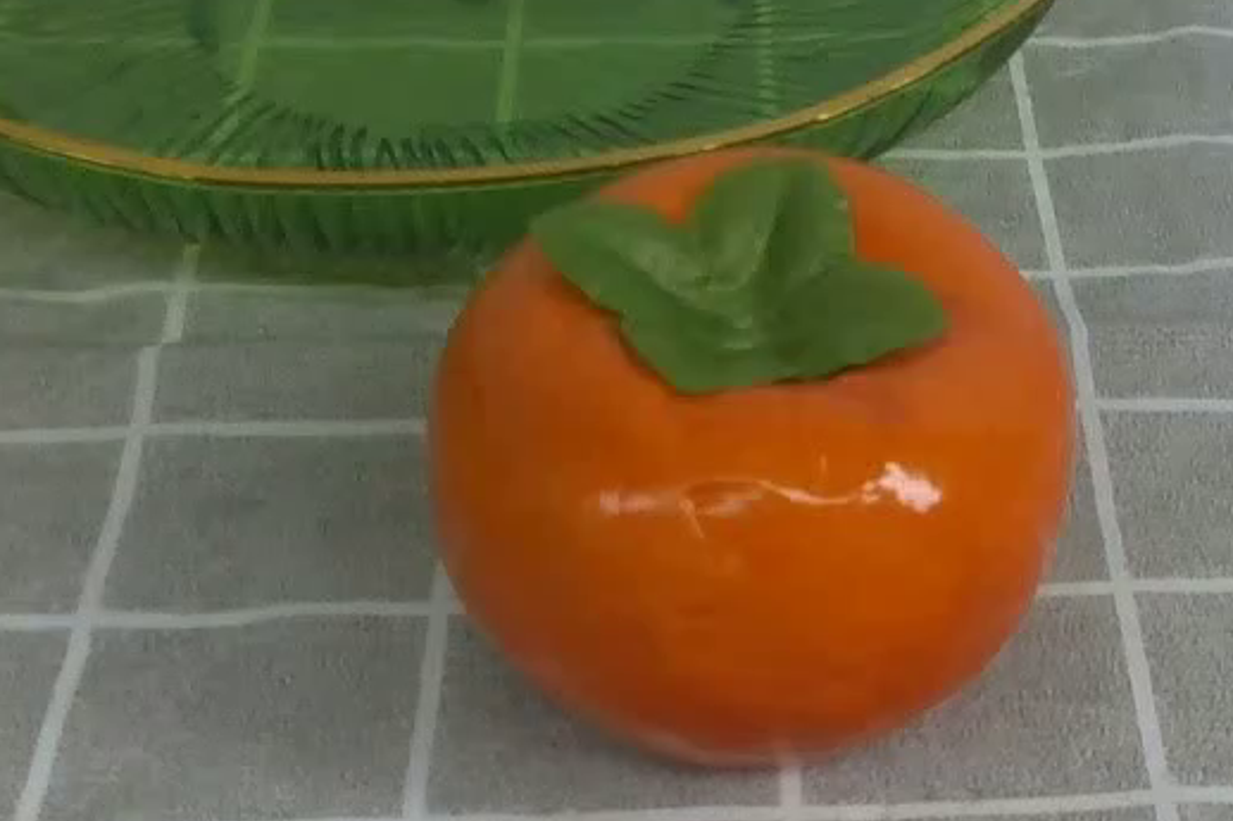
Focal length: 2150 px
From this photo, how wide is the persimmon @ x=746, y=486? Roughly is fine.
The persimmon @ x=746, y=486: about 3 in.
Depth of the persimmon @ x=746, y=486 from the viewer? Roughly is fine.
It's roughly 10 in from the lens.
